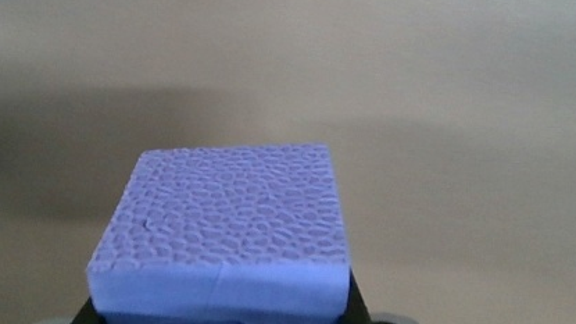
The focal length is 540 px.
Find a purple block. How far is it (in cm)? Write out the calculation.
Position in the image: (218, 270)
Opposite edges: (89, 282), (347, 278)
Apparent span = sqrt((347 - 89)^2 + (282 - 278)^2) = 258 px
Actual span: about 5.7 cm
Depth = focal length * actual span / apparent span = 540 * 5.7 / 258 = 11.9 cm
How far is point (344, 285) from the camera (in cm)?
11.8
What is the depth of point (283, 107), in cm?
26.6
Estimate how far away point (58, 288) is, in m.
0.296
